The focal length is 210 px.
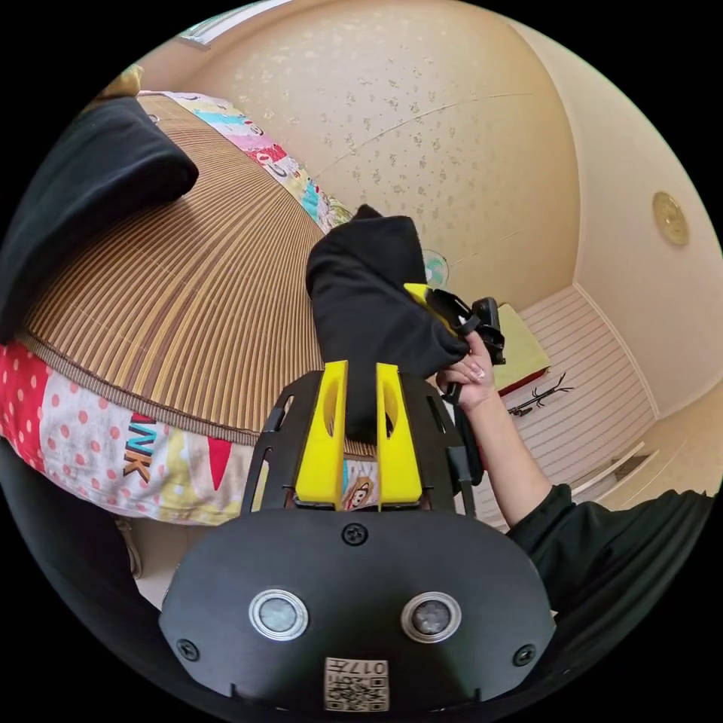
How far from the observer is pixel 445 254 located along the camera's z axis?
1.809 m

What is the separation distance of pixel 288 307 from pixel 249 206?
0.329 m

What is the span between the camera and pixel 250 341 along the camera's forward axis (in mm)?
275

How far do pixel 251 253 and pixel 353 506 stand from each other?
50.9 cm

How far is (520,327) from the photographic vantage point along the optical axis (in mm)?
2203

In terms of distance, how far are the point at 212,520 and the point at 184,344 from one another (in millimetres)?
193

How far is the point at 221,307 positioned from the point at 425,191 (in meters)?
1.842

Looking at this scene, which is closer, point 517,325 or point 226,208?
point 226,208

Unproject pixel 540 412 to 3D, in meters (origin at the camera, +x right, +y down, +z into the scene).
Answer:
(2.109, 0.505, 2.001)

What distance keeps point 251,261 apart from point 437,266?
1.593 m

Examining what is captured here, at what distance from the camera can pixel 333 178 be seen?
1191 mm

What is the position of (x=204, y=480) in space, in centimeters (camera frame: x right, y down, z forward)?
(-15.3, 10.5, 15.3)

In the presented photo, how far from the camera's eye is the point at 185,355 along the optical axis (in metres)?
0.182

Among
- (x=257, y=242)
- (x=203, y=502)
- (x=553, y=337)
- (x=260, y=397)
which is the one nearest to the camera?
(x=203, y=502)

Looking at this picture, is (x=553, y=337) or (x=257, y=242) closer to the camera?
(x=257, y=242)

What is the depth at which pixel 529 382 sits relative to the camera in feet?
7.141

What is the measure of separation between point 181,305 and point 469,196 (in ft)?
6.909

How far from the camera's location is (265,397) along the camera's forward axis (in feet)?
0.839

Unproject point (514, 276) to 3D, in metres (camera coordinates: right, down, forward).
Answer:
(1.787, -1.120, 2.022)

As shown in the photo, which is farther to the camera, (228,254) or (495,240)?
(495,240)

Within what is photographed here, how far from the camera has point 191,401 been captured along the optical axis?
0.560ft

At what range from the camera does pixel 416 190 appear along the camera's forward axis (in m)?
1.304

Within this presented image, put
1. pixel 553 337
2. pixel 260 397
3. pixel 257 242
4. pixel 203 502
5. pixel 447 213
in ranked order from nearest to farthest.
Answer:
pixel 203 502 < pixel 260 397 < pixel 257 242 < pixel 447 213 < pixel 553 337
